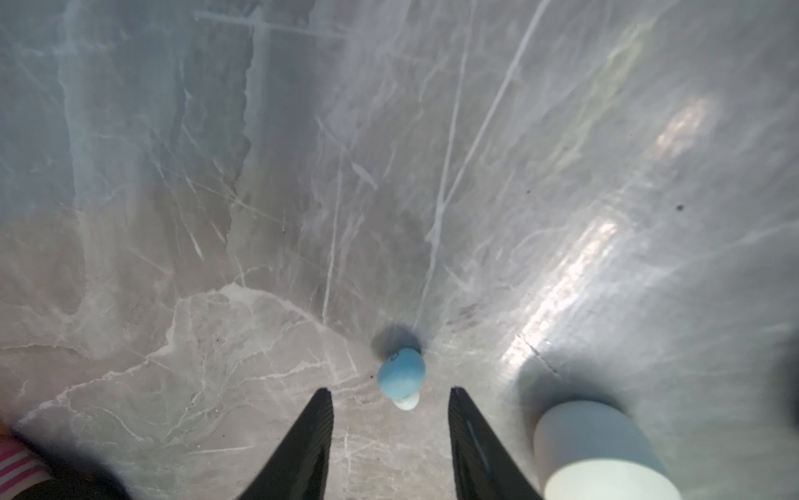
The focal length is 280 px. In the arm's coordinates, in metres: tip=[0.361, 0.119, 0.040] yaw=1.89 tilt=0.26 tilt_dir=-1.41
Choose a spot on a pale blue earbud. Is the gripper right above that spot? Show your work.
Pale blue earbud: pixel (400, 376)
Where the gripper would land: (398, 359)
Gap right in the image ≈ 0.001 m
Gap up in the image ≈ -0.004 m
Image right, in the arm's axes = (cos(yaw), sin(yaw)) = (cos(1.89), sin(1.89)) = (-0.314, 0.949)
Image up, in the arm's axes = (-sin(yaw), cos(yaw)) = (-0.949, -0.314)
Move = gap right × image right + gap up × image up = 0.001 × (-0.314, 0.949) + (-0.004) × (-0.949, -0.314) = (0.003, 0.002) m
Target = tip + move = (0.361, 0.119) + (0.003, 0.002) = (0.364, 0.121) m
Length of the move = √(0.003² + 0.002²) = 0.004 m
Lined up (within 0.02 m)? 0.004 < 0.02, so yes
